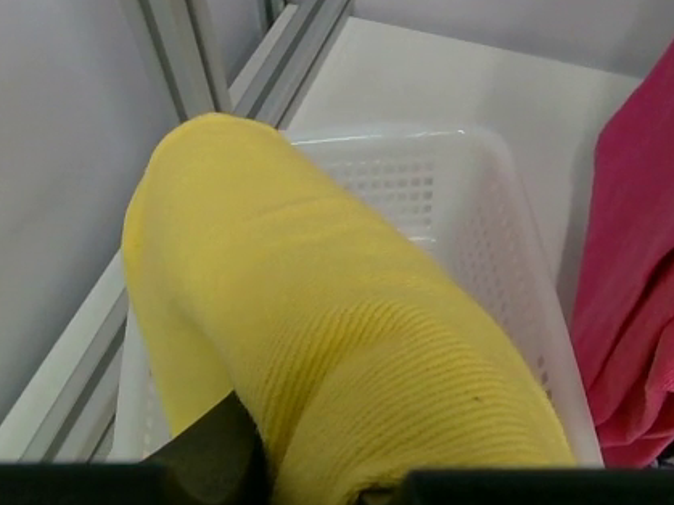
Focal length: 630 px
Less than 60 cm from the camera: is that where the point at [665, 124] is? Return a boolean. true
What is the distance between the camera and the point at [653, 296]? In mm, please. 290
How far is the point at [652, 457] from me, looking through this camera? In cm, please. 33.2
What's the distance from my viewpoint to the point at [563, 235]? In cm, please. 53.7
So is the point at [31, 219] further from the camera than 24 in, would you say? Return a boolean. false
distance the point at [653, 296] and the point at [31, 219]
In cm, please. 41.3
